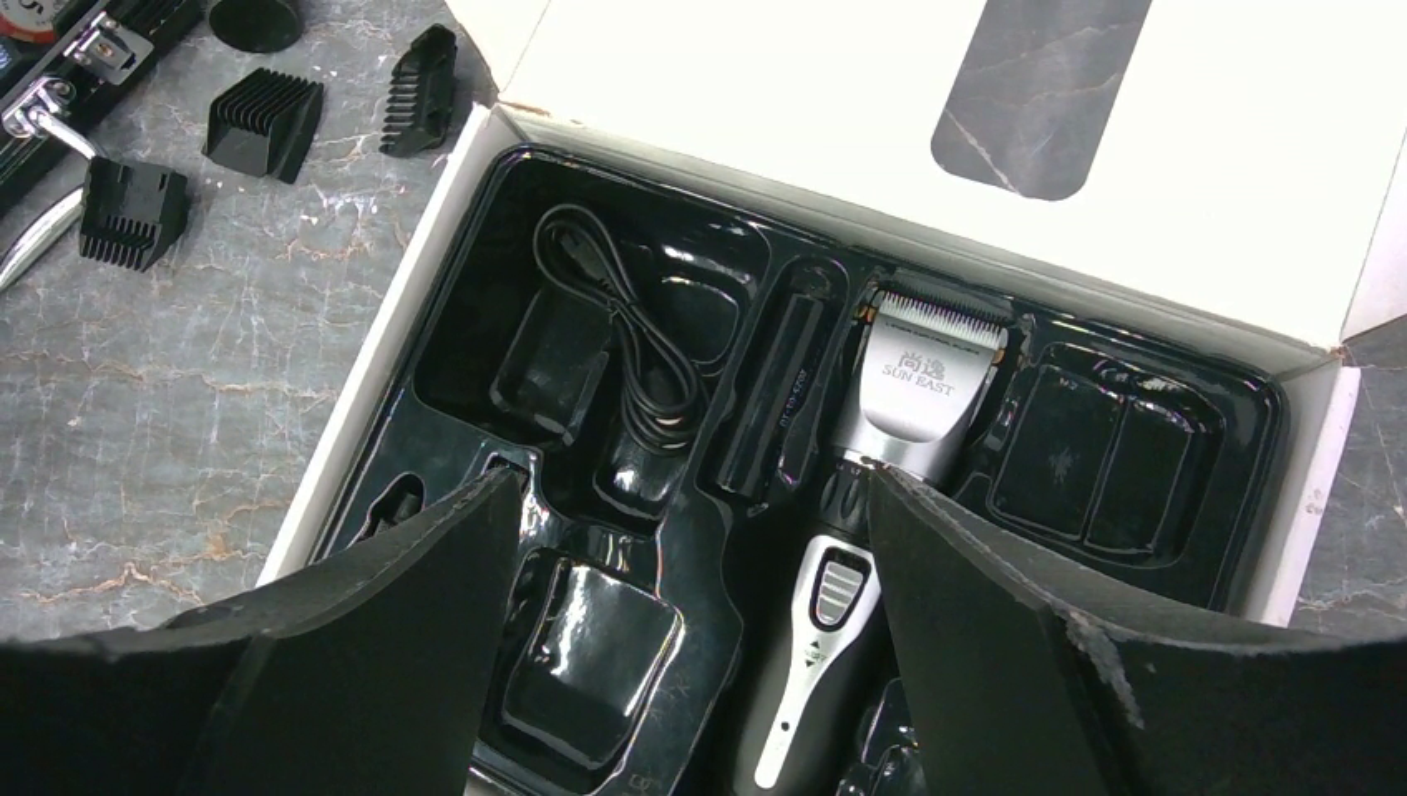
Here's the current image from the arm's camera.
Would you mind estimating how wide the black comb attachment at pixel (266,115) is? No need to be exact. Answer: 5 centimeters
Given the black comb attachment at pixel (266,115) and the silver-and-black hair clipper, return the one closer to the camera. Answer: the silver-and-black hair clipper
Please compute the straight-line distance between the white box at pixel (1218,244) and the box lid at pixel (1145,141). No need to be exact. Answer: 4 centimeters
